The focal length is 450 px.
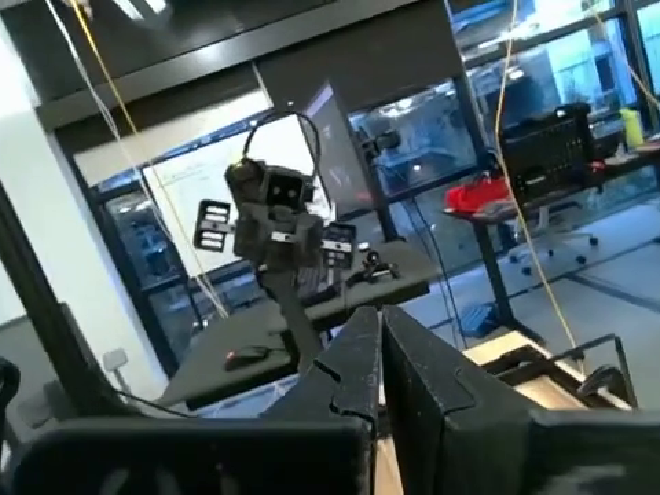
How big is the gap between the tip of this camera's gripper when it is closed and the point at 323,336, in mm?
1005

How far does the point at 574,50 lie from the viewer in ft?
12.29

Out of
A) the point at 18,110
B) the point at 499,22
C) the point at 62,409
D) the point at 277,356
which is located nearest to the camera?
the point at 277,356

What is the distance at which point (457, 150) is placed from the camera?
12.100 feet

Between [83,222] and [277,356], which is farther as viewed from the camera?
[83,222]

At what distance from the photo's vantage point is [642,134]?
8.894 ft

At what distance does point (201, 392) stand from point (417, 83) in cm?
320.3

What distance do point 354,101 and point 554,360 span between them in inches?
123.75

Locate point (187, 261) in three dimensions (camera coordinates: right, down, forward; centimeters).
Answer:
(-105.4, 10.8, 332.7)

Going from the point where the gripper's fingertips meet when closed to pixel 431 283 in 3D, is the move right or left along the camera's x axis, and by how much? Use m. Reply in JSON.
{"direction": "right", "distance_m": 0.235}

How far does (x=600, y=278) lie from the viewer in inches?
116.55

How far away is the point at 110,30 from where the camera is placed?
331.3cm

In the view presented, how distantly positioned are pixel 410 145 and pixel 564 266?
59.78 inches

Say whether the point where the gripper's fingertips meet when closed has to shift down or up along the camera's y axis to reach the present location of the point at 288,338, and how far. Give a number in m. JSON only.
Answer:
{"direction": "down", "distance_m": 0.220}

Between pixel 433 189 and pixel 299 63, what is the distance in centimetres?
148.3

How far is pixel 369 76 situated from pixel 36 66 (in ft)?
8.22

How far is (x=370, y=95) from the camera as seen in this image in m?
3.59

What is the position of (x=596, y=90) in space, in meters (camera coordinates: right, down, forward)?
(2.313, -1.368, 3.803)

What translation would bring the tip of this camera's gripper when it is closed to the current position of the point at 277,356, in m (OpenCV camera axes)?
(-0.144, 0.255, 1.008)

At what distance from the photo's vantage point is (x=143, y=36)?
3.33 m

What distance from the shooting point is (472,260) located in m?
3.71

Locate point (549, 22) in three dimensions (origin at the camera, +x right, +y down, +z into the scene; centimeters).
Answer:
(184.5, -189.1, 368.7)

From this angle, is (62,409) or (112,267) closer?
(62,409)

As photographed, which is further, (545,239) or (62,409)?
(545,239)

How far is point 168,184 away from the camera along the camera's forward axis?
127.99 inches

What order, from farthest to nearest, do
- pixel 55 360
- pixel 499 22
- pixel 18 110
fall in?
pixel 499 22 > pixel 18 110 > pixel 55 360

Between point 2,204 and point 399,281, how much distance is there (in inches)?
31.58
